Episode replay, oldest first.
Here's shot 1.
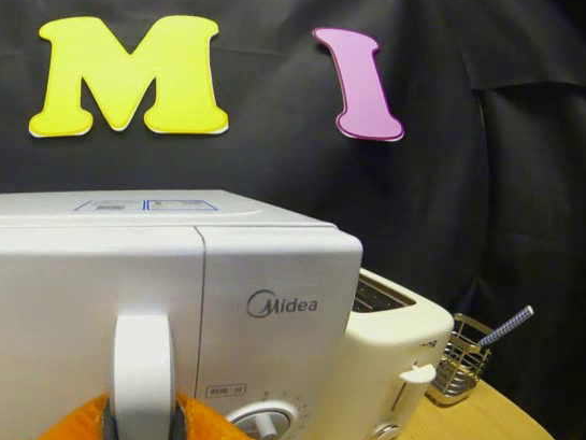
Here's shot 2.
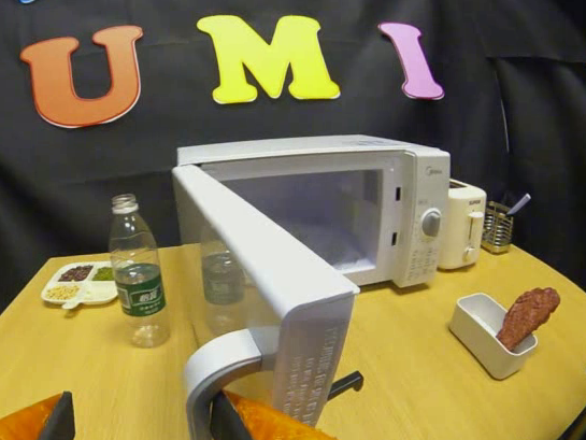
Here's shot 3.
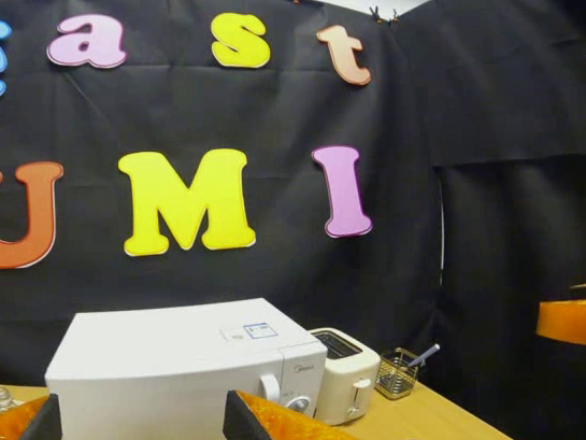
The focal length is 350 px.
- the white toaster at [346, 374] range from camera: 0.535 m
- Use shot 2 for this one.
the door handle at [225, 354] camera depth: 0.129 m
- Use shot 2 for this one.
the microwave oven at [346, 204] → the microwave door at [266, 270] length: 0.492 m
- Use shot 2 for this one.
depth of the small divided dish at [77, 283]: 0.500 m
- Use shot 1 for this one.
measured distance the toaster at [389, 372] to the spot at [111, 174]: 0.484 m
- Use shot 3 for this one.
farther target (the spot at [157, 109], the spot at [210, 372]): the spot at [157, 109]
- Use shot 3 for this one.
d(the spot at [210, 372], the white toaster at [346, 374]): 0.262 m
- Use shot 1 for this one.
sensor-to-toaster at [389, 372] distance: 0.218 m
